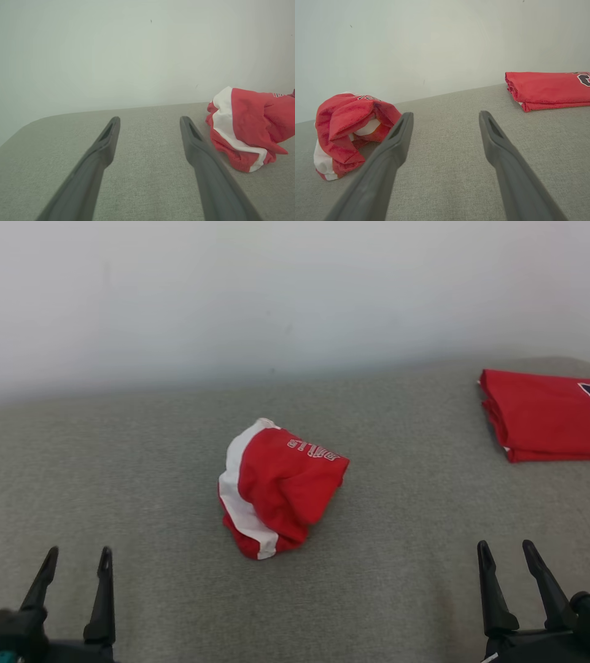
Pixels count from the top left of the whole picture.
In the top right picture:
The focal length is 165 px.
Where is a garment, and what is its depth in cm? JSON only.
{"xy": [344, 126], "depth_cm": 21.9}
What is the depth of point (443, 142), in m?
0.287
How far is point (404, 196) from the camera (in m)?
0.216
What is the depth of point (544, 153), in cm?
23.3
